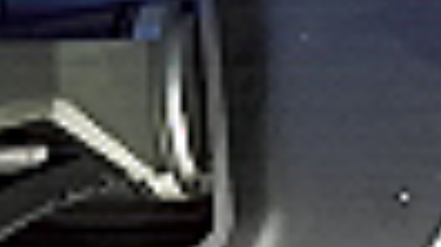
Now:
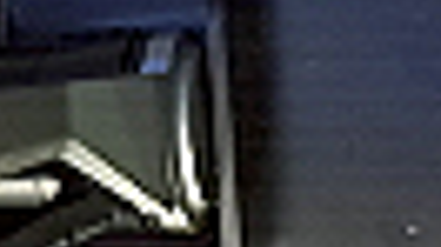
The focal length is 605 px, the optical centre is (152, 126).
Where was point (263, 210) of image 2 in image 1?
[257, 181]
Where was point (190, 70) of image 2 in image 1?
[183, 37]
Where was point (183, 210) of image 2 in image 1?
[176, 179]
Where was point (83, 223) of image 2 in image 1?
[76, 186]
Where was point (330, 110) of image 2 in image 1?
[323, 79]
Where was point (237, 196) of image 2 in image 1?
[230, 167]
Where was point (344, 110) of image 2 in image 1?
[337, 79]
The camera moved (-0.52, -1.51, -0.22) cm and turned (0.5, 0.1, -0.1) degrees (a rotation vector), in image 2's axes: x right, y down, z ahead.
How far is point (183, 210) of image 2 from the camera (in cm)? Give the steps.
Match in image 1: (176, 179)
Lens distortion: small
With the camera's turn undone = (176, 179) rotated by (-0.5, -0.1, 0.1) degrees = (175, 184)
Shift in y = 184 − 210 = -26 px
Pixels from centre = 184 − 126 = 58 px
Depth = (focal length × move down − pixels from centre × move ahead) ÷ shift = (605 × (-1.51) − 58 × (-0.22)) ÷ (-26) = (-913.55 − (-12.76)) ÷ (-26) = -900.79 ÷ (-26) = 34.6 cm
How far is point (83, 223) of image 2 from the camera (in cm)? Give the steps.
Match in image 1: (76, 186)
Lens distortion: small
With the camera's turn undone = (76, 186) rotated by (-0.5, -0.1, 0.1) degrees = (75, 191)
Shift in y = 191 − 223 = -32 px
Pixels from centre = 191 − 126 = 65 px
Depth = (focal length × move down − pixels from centre × move ahead) ÷ shift = (605 × (-1.51) − 65 × (-0.22)) ÷ (-32) = (-913.55 − (-14.3)) ÷ (-32) = -899.25 ÷ (-32) = 28.1 cm
